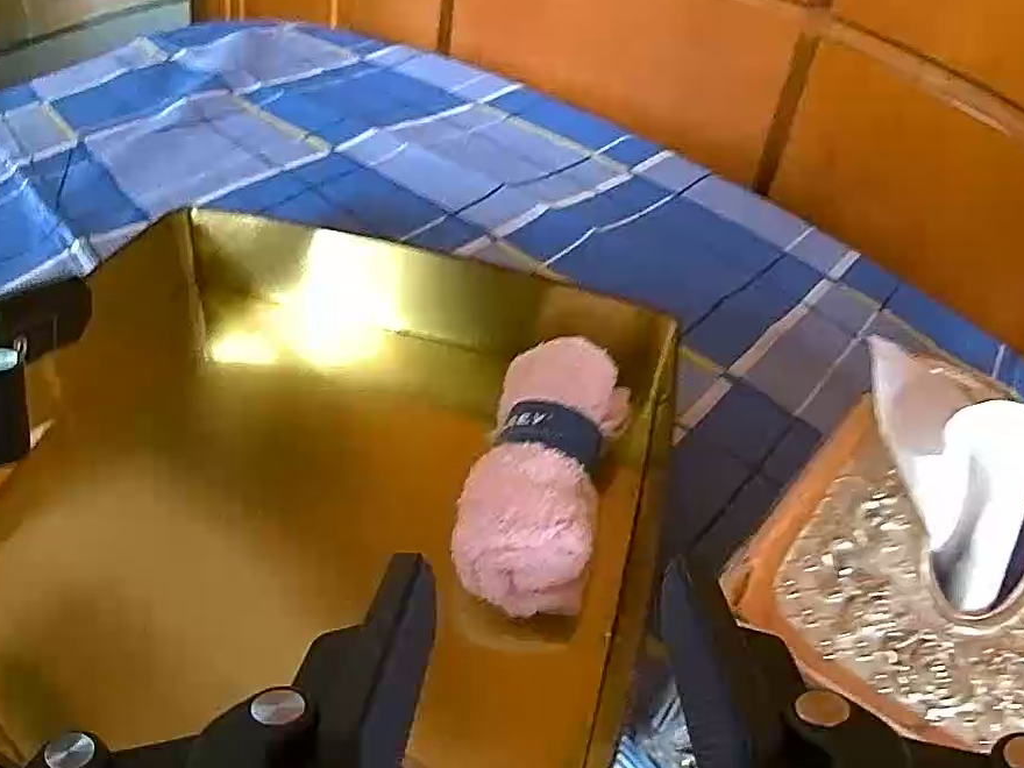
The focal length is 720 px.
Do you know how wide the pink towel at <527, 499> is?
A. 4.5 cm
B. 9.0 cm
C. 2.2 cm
A. 4.5 cm
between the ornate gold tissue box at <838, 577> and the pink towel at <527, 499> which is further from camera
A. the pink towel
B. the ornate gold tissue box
A. the pink towel
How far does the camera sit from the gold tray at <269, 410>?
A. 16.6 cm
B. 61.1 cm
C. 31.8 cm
C. 31.8 cm
